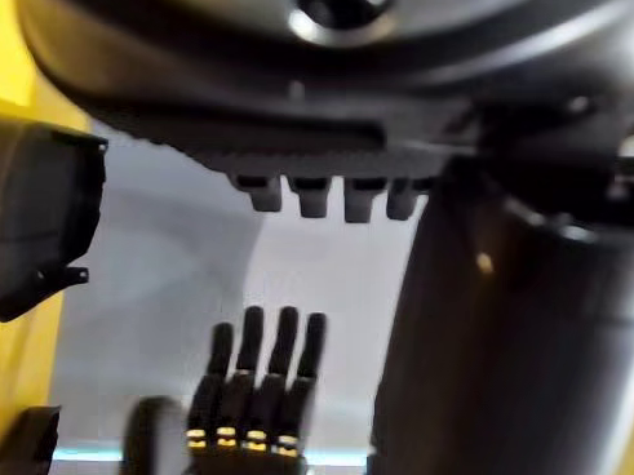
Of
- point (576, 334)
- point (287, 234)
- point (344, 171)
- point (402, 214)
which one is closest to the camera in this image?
point (576, 334)

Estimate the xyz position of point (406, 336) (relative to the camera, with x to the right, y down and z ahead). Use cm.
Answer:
(1.4, 1.6, 5.9)

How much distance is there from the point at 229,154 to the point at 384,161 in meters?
0.026

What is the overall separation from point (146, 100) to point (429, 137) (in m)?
0.038

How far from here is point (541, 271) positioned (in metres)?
0.042

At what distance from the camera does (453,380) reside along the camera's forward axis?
0.165ft

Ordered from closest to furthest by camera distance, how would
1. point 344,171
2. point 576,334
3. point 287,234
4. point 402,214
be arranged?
point 576,334 → point 344,171 → point 402,214 → point 287,234

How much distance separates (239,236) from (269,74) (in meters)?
0.846

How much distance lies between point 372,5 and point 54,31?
3.8cm

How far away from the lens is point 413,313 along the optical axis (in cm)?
5.7

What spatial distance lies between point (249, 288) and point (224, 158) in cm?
86.0

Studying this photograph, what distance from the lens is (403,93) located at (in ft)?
0.158

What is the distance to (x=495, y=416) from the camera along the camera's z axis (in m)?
0.046

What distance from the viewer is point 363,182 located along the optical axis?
0.118m

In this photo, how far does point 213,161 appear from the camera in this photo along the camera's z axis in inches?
2.86

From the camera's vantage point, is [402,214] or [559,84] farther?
[402,214]

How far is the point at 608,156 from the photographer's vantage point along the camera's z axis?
5.0 centimetres

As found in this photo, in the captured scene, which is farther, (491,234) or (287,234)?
(287,234)

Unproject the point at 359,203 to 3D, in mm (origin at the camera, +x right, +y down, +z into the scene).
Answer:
(15, -12, 139)

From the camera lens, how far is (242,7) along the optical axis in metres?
0.046

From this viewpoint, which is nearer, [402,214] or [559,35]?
[559,35]

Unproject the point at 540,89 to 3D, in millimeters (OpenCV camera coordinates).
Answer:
(26, -17, 47)
